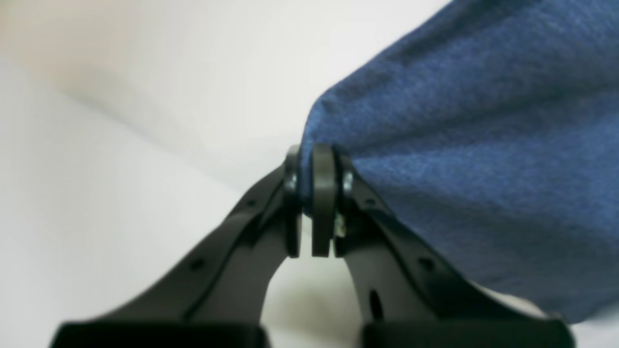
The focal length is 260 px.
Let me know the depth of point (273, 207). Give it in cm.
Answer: Depth: 8.6 centimetres.
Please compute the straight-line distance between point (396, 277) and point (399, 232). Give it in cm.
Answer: About 1.3 centimetres.
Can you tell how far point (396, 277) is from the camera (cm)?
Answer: About 6.5 centimetres from the camera.
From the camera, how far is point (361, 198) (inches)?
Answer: Its depth is about 3.5 inches.
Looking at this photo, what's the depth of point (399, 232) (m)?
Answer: It's roughly 0.073 metres from the lens.
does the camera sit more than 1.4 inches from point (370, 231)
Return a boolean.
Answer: true
